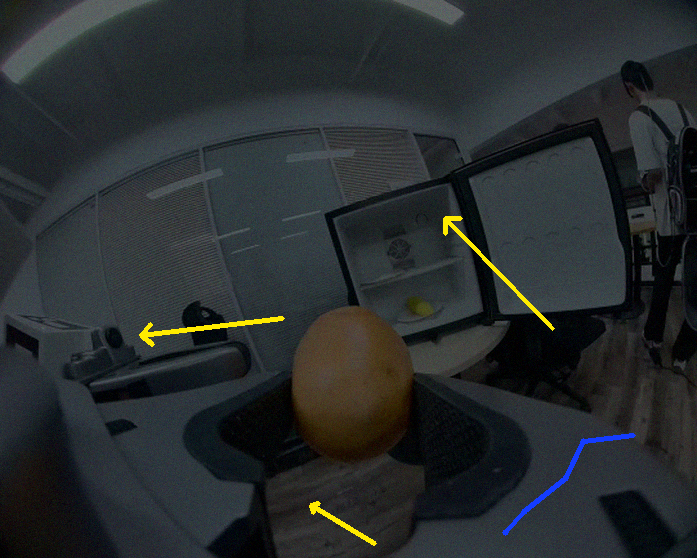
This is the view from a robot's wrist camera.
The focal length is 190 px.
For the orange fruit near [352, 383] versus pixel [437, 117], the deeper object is pixel [437, 117].
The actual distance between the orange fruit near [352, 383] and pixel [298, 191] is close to 69 inches.
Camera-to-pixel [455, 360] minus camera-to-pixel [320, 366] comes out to 14 inches.
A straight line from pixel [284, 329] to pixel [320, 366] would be 60 inches long.
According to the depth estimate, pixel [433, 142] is 88 inches from the camera.
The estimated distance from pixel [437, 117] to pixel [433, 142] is 16 inches.
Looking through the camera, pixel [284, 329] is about 58 inches away.
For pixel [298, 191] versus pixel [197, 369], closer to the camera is pixel [197, 369].
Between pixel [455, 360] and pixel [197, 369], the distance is 21 inches.
